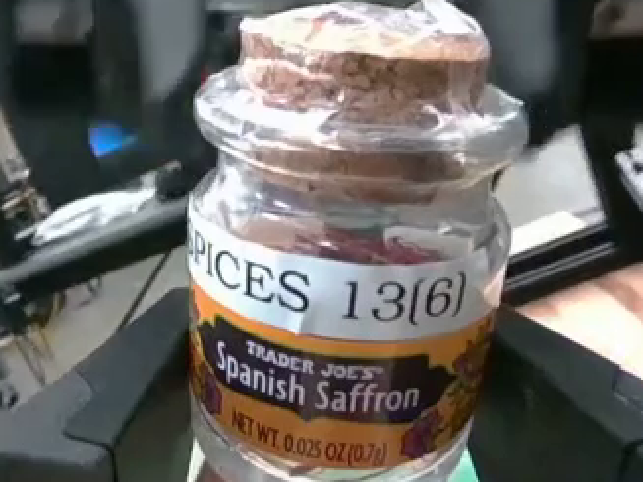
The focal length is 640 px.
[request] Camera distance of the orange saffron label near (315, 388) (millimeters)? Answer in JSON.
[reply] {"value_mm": 74}
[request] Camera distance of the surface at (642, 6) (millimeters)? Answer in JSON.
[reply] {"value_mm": 162}
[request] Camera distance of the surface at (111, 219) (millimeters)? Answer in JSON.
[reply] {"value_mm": 1049}
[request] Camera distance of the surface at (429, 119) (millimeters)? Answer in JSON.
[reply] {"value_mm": 65}
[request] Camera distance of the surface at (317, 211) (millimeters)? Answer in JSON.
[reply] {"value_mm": 66}
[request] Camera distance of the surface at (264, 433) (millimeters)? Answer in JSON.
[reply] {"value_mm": 79}
